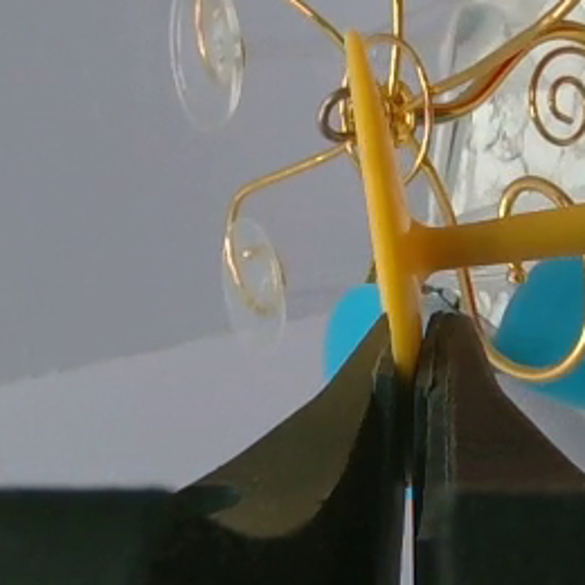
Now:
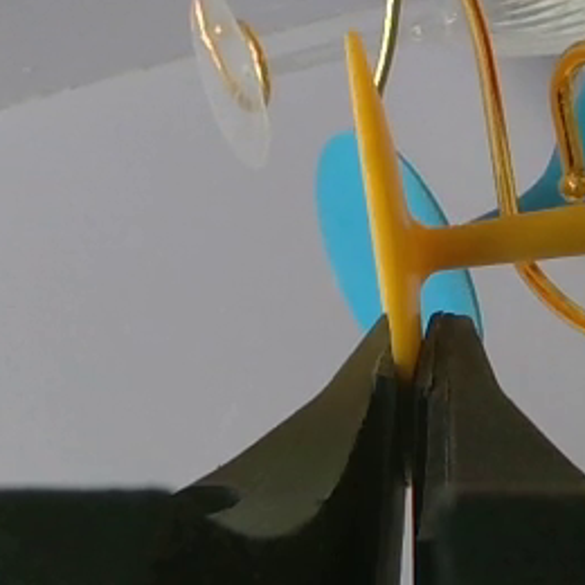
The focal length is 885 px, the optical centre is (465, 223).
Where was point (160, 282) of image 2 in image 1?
hidden
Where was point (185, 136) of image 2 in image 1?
[162, 413]
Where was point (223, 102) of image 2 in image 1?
[242, 313]
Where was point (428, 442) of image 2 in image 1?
on the gripper
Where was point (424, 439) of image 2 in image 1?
on the gripper
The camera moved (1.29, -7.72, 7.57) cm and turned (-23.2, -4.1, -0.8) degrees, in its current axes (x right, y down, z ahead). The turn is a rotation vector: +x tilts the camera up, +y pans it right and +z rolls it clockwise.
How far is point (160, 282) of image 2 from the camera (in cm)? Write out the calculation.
Same point in image 1: hidden, so can't triangulate
Depth ≈ 54.4 cm
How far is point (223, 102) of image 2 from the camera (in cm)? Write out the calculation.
Same point in image 1: (242, 313)
Lens distortion: small
With the camera's turn undone = (242, 313) rotated by (23.2, 4.1, 0.8) degrees = (302, -56)
Shift in y = -56 - 102 = -158 px
Pixels from centre = -56 - 223 = -279 px
Depth = (focal length * move down - pixels from centre * move ahead) / shift = (885 * (-7.72) - (-279) * 7.57) / (-158) = (-6832.2 - (-2112.03)) / (-158) = -4720.17 / (-158) = 29.9 cm
